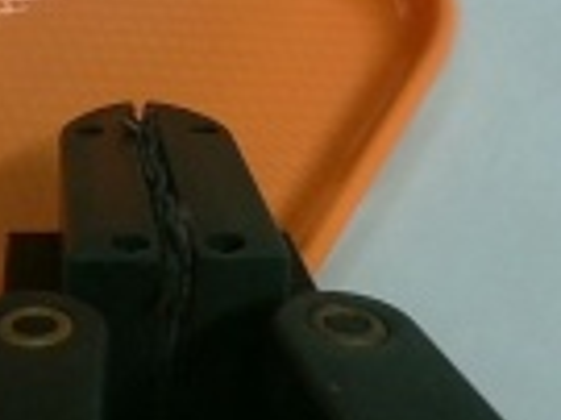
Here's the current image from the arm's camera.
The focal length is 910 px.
<question>Let me know the depth of the spot at x=425, y=151. Use a full sentence.</question>
<answer>The range from the camera to the spot at x=425, y=151 is 0.129 meters.</answer>
<question>I'd like the distance from the camera to the spot at x=546, y=114. Use a full sentence.</question>
<answer>The camera is separated from the spot at x=546, y=114 by 0.136 meters.</answer>
<question>So how far away from us is the spot at x=68, y=322 in this picture? Use a full sentence.</question>
<answer>As far as I can tell, the spot at x=68, y=322 is 0.055 meters from the camera.</answer>
<question>Given the spot at x=180, y=68 and the spot at x=234, y=309, return the one farther from the camera. Use a full sentence.</question>
<answer>Between the spot at x=180, y=68 and the spot at x=234, y=309, the more distant from the lens is the spot at x=180, y=68.</answer>
<question>is the spot at x=280, y=172 nearer to camera compared to the spot at x=417, y=22
(yes/no)</question>
<answer>Yes</answer>
<question>Checking: how far is the spot at x=180, y=68 from the spot at x=425, y=151? Use a full sentence.</question>
<answer>Measured in 3D, the distance from the spot at x=180, y=68 to the spot at x=425, y=151 is 0.036 meters.</answer>
